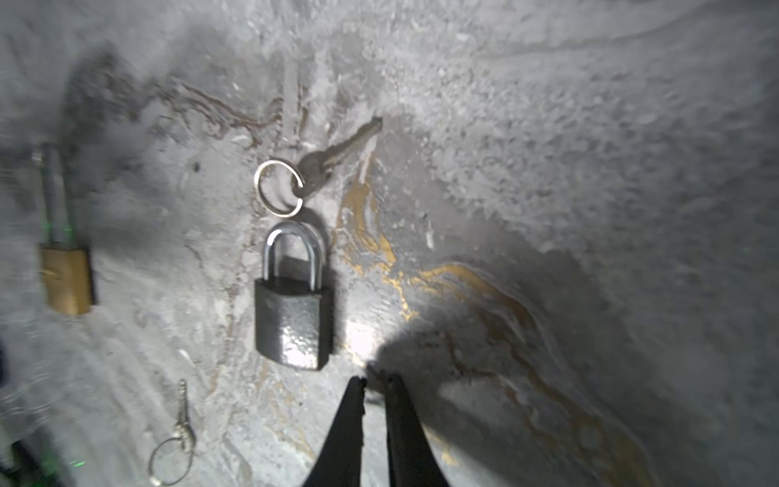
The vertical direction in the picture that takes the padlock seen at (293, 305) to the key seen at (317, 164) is up.
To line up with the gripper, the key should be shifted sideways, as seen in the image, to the right.
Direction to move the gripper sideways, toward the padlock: left.
